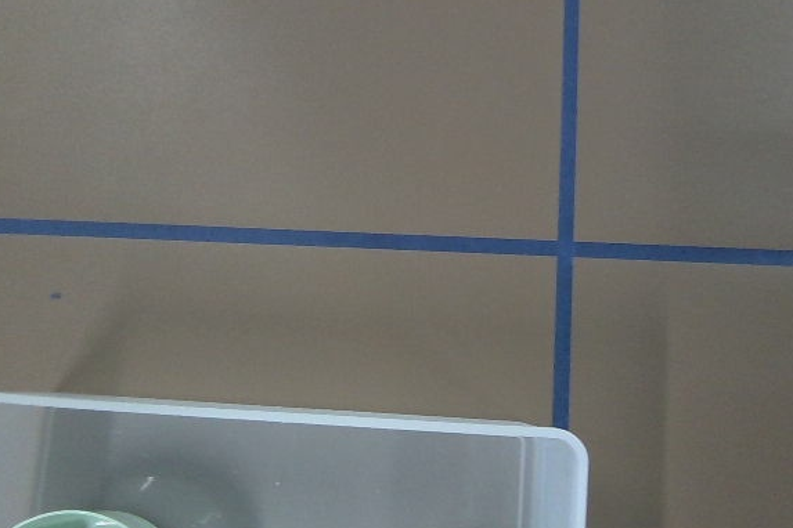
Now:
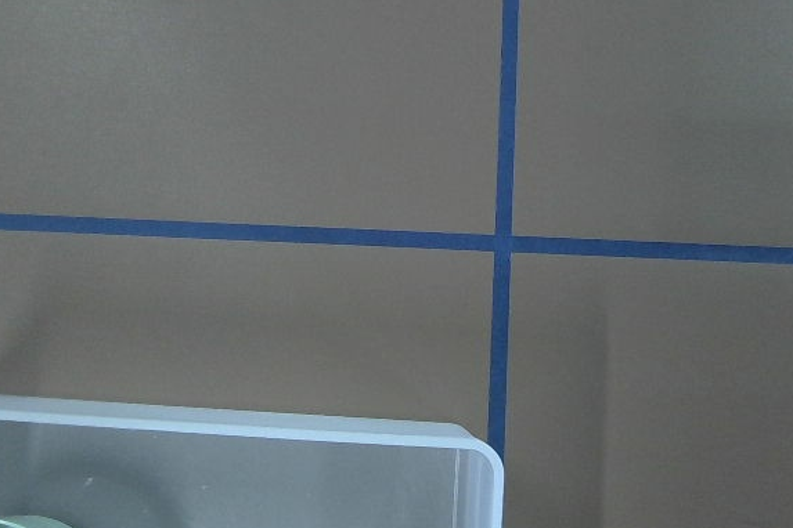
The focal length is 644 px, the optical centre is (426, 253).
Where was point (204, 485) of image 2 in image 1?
[277, 481]
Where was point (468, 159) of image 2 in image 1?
[530, 169]
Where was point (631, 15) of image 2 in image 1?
[684, 34]
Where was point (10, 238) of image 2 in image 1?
[93, 243]
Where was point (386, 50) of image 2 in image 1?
[451, 67]
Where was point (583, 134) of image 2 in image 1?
[640, 145]
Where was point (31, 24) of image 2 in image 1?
[115, 43]
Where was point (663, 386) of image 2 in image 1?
[723, 387]
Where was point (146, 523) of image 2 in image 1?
[220, 518]
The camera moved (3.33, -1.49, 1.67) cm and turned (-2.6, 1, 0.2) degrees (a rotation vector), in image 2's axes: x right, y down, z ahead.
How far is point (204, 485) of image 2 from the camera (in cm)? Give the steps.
Same point in image 1: (277, 481)
Lens distortion: small
Corrected for the turn = (277, 481) rotated by (2.6, -1, -0.2) degrees = (268, 450)
Parallax in x = 268 - 204 = 64 px
Pixels from centre = 268 - 426 = -158 px
Depth = (focal length · move right - pixels from centre · move ahead) / parallax = (644 · 3.33 - (-158) · 1.67) / 64 = (2144.52 - (-263.86)) / 64 = 2408.38 / 64 = 37.6 cm
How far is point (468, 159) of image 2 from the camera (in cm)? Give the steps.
Same point in image 1: (530, 169)
Lens distortion: small
Corrected for the turn = (530, 169) rotated by (2.6, -1, -0.2) degrees = (519, 139)
Parallax in x = 519 - 468 = 51 px
Pixels from centre = 519 - 426 = 93 px
Depth = (focal length · move right - pixels from centre · move ahead) / parallax = (644 · 3.33 - 93 · 1.67) / 51 = (2144.52 - 155.31) / 51 = 1989.21 / 51 = 39.0 cm
